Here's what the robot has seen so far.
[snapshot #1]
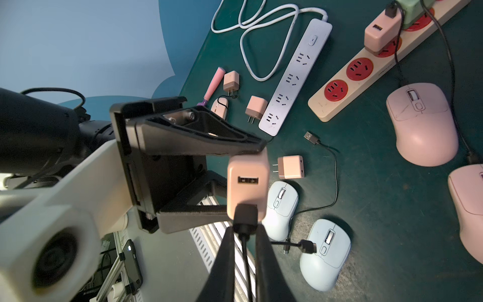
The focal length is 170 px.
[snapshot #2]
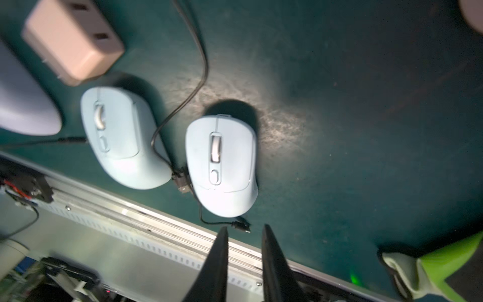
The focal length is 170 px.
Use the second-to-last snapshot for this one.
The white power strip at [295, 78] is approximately 45 millimetres in width.
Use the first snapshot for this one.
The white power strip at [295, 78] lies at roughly 341 millimetres from the camera.
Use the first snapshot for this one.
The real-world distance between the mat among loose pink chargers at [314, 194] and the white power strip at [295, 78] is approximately 214 millimetres.
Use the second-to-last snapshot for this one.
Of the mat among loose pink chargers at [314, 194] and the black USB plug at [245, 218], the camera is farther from the mat among loose pink chargers.
